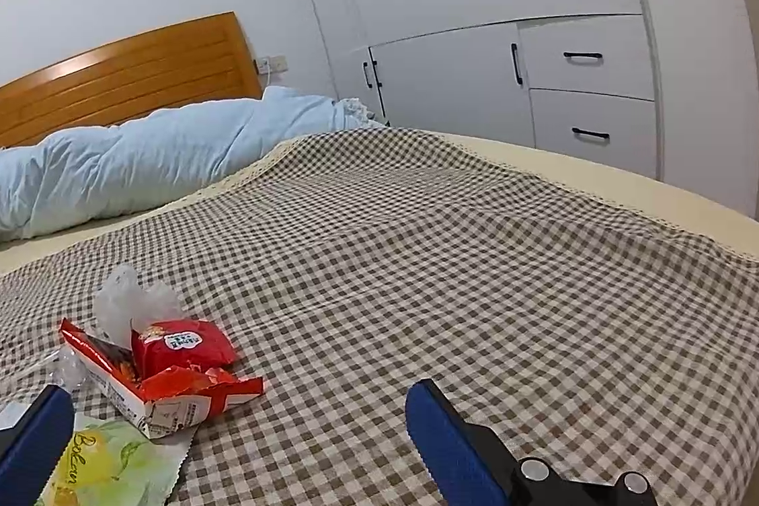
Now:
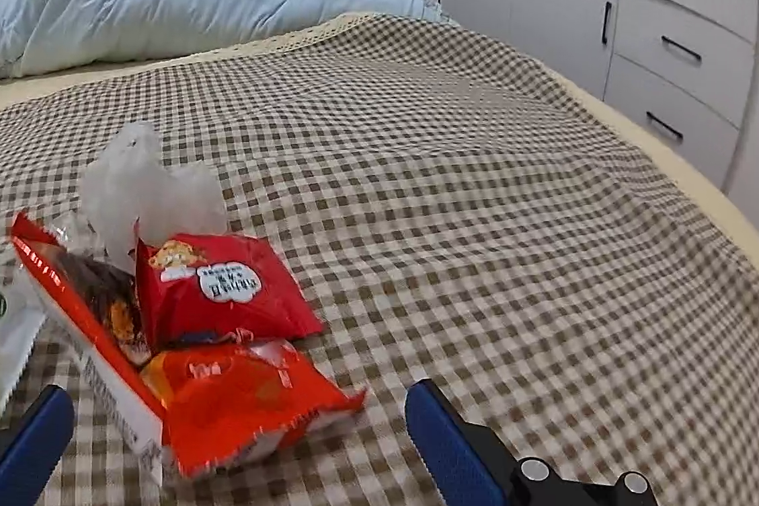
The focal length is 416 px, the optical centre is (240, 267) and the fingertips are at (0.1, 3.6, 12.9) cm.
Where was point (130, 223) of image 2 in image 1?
[126, 323]
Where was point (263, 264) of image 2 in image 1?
[206, 331]
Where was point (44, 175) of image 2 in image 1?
[69, 309]
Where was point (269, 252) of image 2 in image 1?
[212, 327]
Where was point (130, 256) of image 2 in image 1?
[128, 341]
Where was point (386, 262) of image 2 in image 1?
[285, 317]
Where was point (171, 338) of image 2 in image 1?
[152, 372]
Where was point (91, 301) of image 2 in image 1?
[109, 359]
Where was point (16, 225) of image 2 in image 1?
[63, 326]
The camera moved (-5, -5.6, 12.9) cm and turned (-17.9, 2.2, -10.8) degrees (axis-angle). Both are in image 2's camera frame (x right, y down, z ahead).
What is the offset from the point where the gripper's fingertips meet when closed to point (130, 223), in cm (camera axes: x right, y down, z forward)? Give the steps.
In image 1: (126, 323)
Lens distortion: small
Corrected for the turn = (126, 323) rotated by (17.9, -2.2, 10.8) degrees = (110, 168)
Disparity in y = 168 - 223 = -55 px
Pixels from centre = 168 - 267 = -99 px
Depth = (focal length * move down - pixels from centre * move ahead) / disparity = (416 * (-5.6) - (-99) * 12.9) / (-55) = (-2329.6 - (-1277.1)) / (-55) = -1052.5 / (-55) = 19.1 cm
Right of the camera ≈ -5.2 cm
Down from the camera ≈ -2.1 cm
Offset = (right, down, depth) - fingertips = (-5.2, -2.1, 19.1) - (0.1, 3.6, 12.9) = (-5.3, -5.7, 6.2) cm
Would closing now pinch that exact spot? no
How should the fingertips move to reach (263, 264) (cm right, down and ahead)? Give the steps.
In image 1: (206, 331)
Lens distortion: small
Corrected for the turn = (206, 331) rotated by (17.9, -2.2, 10.8) degrees = (191, 192)
Disparity in x = 191 - 263 = -72 px
Pixels from centre = 191 - 240 = -49 px
Depth = (focal length * move right - pixels from centre * move ahead) / disparity = (416 * (-5) - (-49) * 12.9) / (-72) = (-2080 - (-632.1)) / (-72) = -1447.9 / (-72) = 20.1 cm
Right of the camera = (x - centre x) * depth / focal length = (263 - 240) * 20.1 / 416 = 1.1 cm
Down from the camera = (y - centre y) * depth / focal length = (264 - 267) * 20.1 / 416 = -0.1 cm
Offset = (right, down, depth) - fingertips = (1.1, -0.1, 20.1) - (0.1, 3.6, 12.9) = (1.0, -3.7, 7.2) cm
Would closing now pinch that exact spot? no
